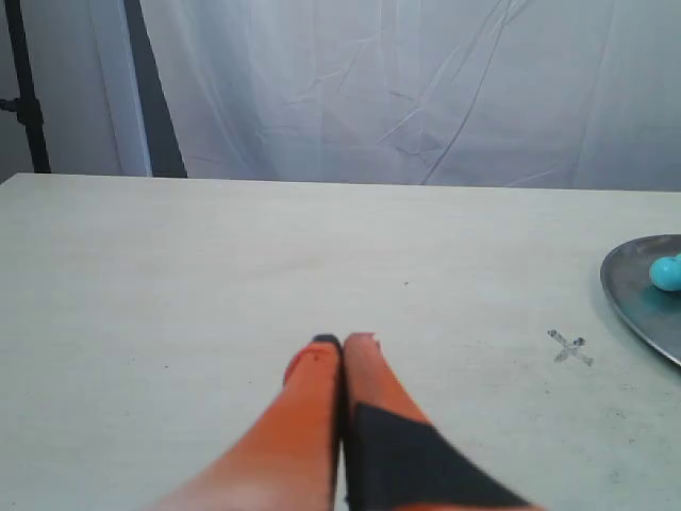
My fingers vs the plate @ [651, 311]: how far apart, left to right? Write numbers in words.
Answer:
twenty-seven centimetres right
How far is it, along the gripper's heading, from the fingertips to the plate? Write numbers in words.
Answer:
thirty-one centimetres
